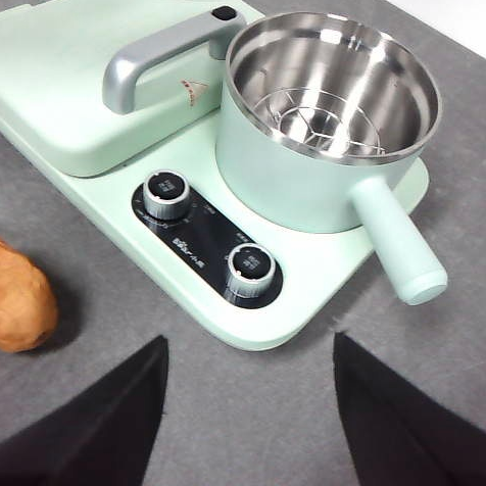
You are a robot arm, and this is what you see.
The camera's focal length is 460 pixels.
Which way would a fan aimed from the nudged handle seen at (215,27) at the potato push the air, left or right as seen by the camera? Left
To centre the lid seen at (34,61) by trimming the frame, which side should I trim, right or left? Right
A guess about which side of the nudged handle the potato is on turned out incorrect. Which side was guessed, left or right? Right
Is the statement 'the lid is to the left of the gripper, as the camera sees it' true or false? True
